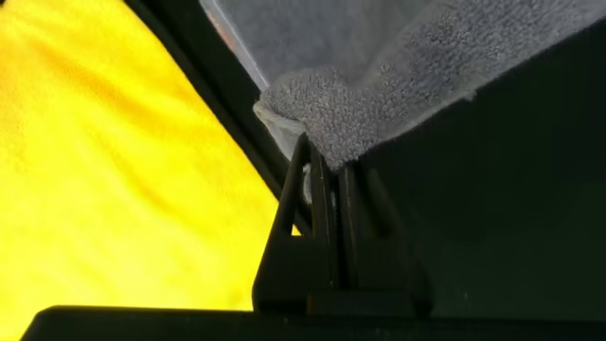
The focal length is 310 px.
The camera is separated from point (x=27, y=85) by 215 millimeters.
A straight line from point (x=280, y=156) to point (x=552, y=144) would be 194 millimeters long.
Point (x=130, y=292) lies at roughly 248 millimeters from the camera.
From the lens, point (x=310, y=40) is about 209 millimeters away.
